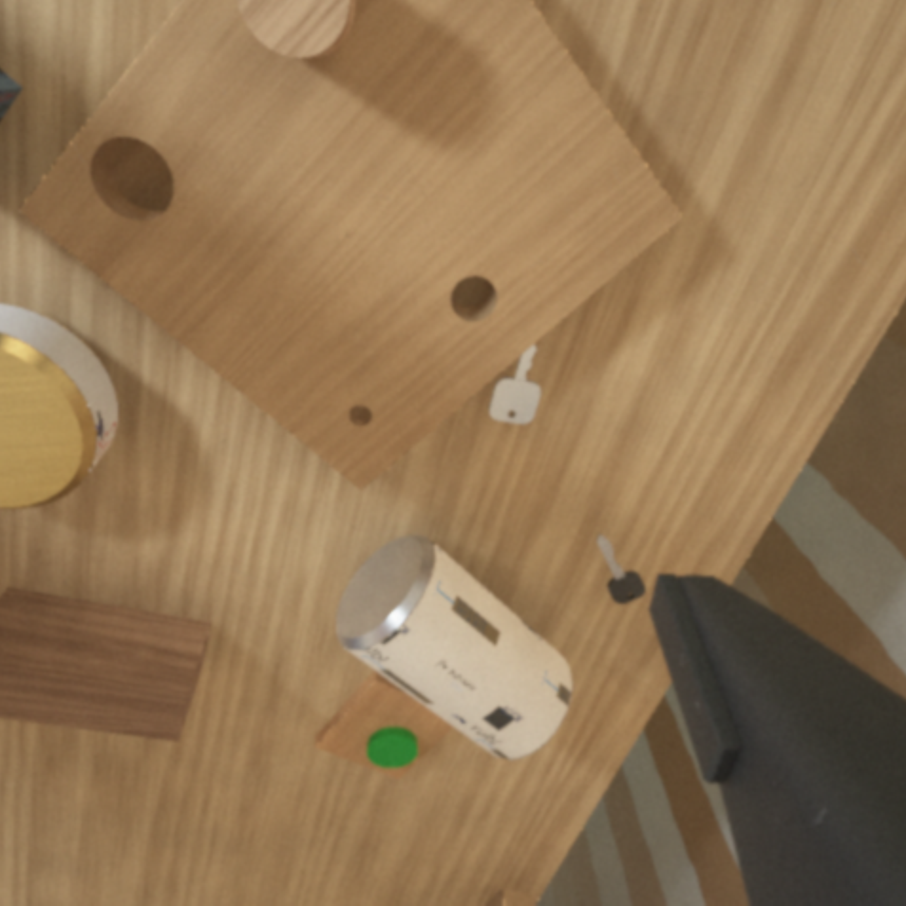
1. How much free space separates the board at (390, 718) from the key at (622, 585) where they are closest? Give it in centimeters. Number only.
12
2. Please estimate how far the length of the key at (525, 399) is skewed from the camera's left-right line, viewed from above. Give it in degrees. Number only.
78
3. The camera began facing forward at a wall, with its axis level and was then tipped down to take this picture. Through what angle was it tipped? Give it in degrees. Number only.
60
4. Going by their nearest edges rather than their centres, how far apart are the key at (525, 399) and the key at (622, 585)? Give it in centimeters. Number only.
8
